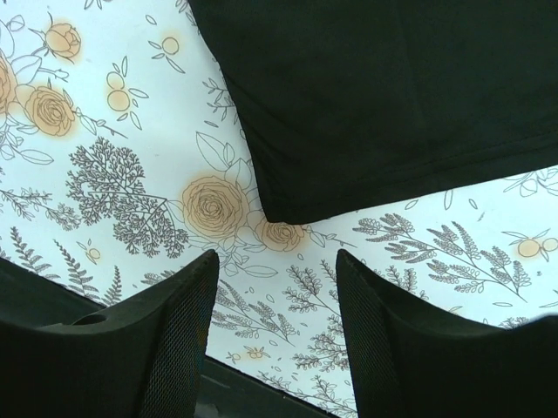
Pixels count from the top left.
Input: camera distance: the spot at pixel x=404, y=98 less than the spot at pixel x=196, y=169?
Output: yes
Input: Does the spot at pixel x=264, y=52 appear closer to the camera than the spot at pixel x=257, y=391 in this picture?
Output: yes
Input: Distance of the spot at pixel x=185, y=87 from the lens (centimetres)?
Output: 17.8 cm
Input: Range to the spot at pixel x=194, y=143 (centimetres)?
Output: 18.8 cm
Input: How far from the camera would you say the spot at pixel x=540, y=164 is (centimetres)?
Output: 17.0 cm
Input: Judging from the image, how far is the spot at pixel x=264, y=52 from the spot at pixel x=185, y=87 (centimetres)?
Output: 4.6 cm
